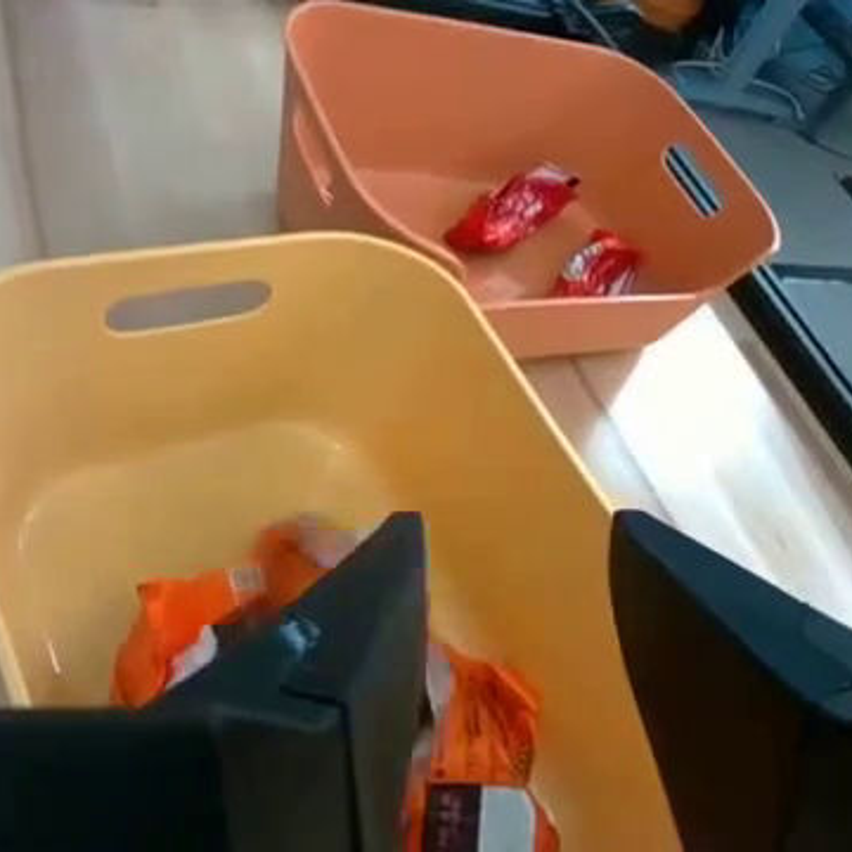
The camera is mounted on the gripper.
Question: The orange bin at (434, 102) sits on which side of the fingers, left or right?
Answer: Left

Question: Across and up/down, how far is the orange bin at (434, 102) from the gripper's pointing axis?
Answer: Left by 2.5 cm, up by 6.9 cm

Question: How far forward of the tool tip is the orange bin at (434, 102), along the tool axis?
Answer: 29.8 cm

